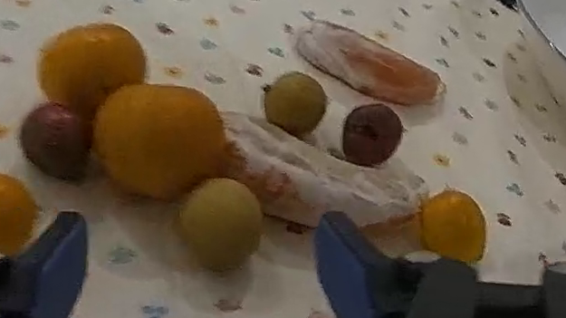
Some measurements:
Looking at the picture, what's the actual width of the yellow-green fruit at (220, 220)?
0.9 in
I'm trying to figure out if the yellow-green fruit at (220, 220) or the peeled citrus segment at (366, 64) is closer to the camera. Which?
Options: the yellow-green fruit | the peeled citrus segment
the yellow-green fruit
